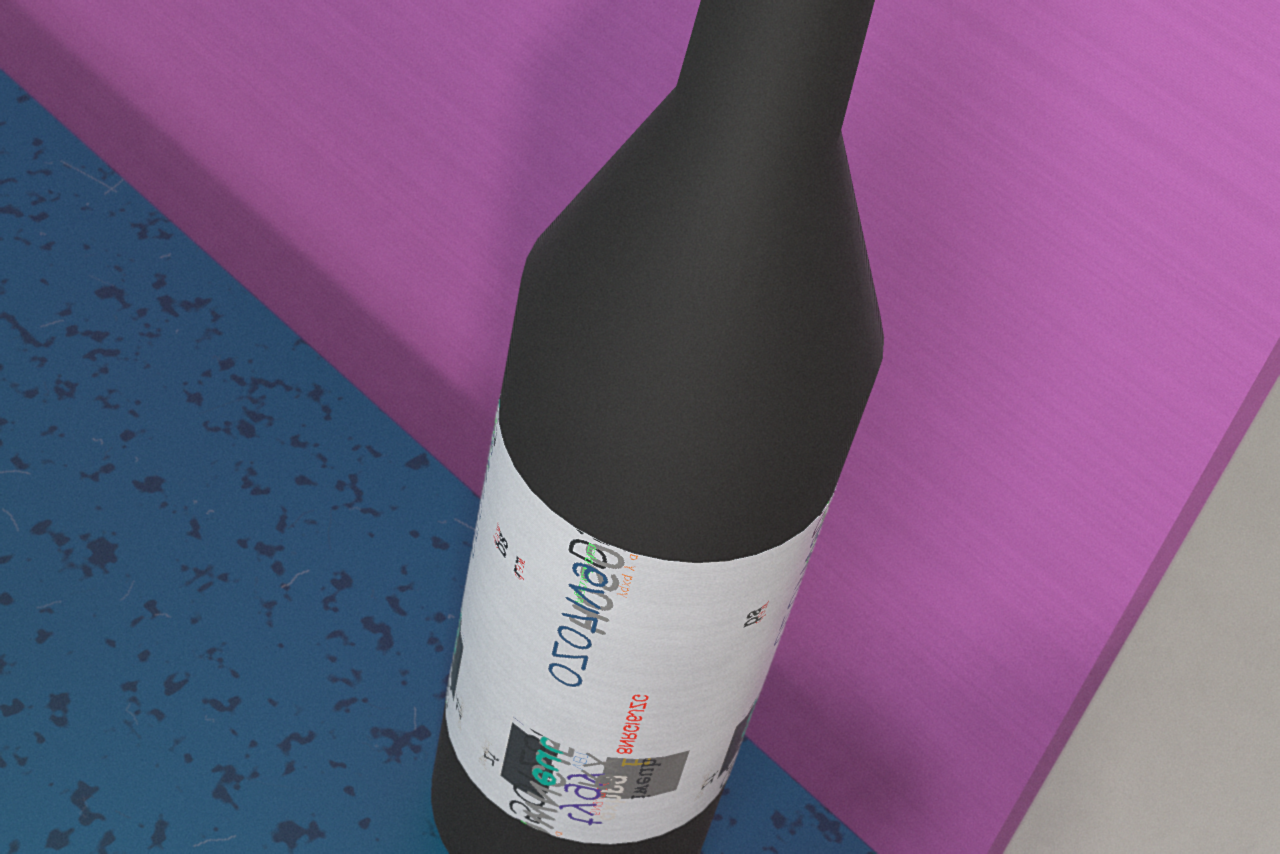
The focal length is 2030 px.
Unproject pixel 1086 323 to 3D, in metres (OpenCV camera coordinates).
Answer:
(0.111, -0.026, 0.505)

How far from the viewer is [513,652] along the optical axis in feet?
1.50

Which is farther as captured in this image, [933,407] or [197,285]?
[197,285]

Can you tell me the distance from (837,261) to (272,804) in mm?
238

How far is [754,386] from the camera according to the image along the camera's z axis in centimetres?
38.7

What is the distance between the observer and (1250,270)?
0.46 metres

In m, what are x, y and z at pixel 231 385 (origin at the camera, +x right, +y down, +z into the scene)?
(-0.127, -0.013, 0.631)

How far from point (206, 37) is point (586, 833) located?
1.214 feet

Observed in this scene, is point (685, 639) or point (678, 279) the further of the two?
point (685, 639)

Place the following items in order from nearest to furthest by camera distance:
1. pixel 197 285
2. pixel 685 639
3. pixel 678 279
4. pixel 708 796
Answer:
1. pixel 678 279
2. pixel 685 639
3. pixel 708 796
4. pixel 197 285

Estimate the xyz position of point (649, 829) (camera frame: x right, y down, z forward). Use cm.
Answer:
(0.2, 9.8, 49.6)

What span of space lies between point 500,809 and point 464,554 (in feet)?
0.39

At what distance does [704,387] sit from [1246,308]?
0.15 meters

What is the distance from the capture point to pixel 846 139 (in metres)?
0.53

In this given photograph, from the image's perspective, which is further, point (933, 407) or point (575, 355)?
point (933, 407)

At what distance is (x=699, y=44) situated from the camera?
0.36 meters

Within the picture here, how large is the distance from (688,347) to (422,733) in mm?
211

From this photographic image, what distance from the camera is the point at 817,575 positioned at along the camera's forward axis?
2.056ft

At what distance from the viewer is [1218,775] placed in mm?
1586

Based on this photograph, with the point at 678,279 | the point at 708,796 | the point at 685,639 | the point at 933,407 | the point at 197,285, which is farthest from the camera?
the point at 197,285

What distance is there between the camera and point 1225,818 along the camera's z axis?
1.56 m

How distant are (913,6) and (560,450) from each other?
163 millimetres

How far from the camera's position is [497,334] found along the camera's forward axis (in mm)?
690
